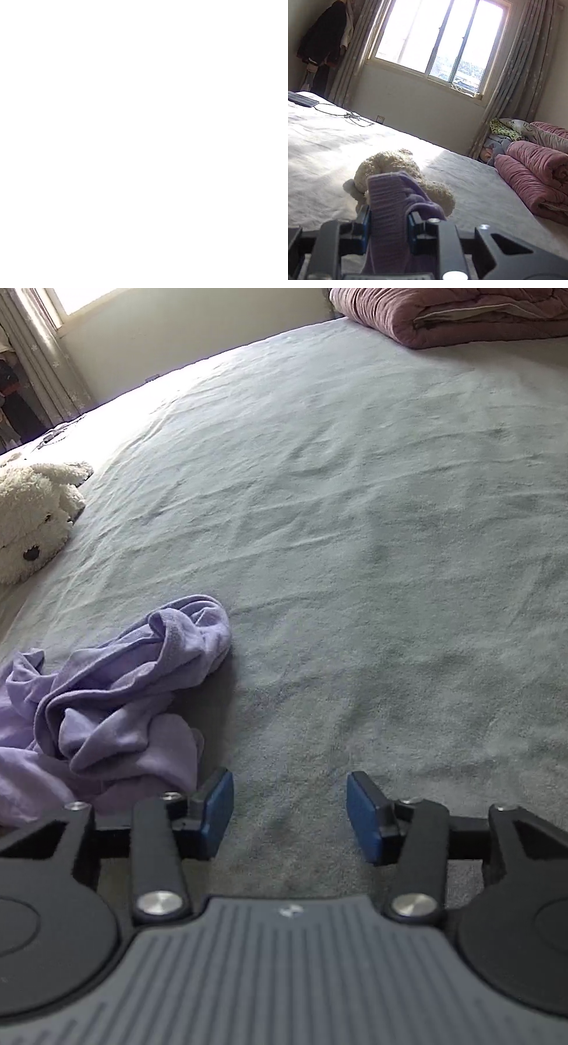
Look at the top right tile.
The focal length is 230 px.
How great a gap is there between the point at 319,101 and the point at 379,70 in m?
1.181

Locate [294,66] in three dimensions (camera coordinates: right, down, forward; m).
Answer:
(-1.371, -0.807, 2.073)

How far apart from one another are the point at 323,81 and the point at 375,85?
1.951 ft

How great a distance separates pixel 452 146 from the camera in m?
2.580

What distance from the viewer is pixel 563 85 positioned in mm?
2108

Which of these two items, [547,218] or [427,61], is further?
[427,61]

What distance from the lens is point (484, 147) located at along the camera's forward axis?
234.1 centimetres

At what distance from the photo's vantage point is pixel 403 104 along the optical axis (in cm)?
253.3

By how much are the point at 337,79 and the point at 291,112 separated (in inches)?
57.53

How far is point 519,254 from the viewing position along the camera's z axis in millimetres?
78

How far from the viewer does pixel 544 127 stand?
1.396m

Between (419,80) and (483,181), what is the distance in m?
1.644

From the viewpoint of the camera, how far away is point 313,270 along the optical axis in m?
0.057

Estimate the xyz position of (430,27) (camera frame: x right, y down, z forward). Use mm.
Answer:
(71, -1334, 2530)

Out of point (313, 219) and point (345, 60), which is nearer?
point (313, 219)

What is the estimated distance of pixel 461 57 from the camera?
263.3 centimetres

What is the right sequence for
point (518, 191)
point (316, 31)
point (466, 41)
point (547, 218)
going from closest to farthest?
1. point (547, 218)
2. point (518, 191)
3. point (316, 31)
4. point (466, 41)

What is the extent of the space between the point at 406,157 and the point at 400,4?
2497 millimetres

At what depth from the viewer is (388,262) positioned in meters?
0.126

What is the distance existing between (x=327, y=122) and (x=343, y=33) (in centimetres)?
152.6

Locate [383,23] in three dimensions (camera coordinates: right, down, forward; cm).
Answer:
(-46.8, -137.9, 246.0)

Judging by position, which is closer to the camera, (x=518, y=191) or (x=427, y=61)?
(x=518, y=191)

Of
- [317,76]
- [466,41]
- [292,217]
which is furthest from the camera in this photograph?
[466,41]
